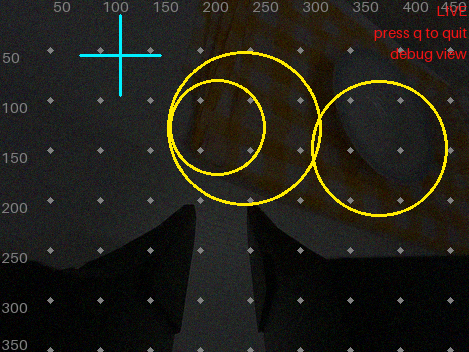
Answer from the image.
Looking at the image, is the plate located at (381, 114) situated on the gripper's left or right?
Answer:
Right.
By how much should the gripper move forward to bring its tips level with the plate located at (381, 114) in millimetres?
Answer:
228 mm.
